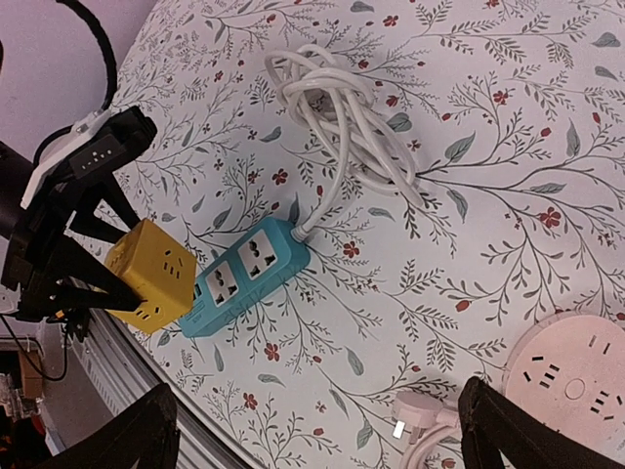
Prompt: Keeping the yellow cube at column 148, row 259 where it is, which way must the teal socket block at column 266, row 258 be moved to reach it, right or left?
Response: left

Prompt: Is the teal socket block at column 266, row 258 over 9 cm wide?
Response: no

